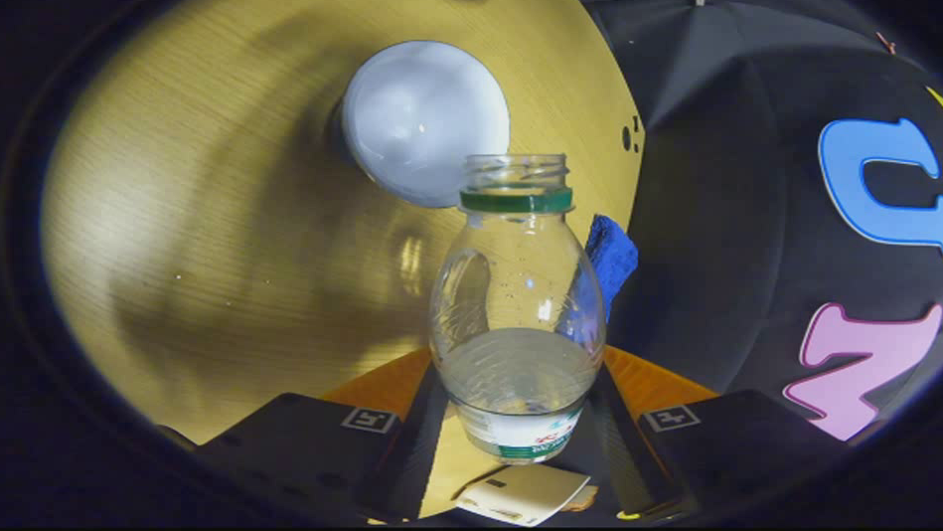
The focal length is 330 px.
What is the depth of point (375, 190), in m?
0.139
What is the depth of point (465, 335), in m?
0.098
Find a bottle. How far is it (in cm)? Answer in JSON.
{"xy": [517, 299], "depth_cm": 9.3}
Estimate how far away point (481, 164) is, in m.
0.089
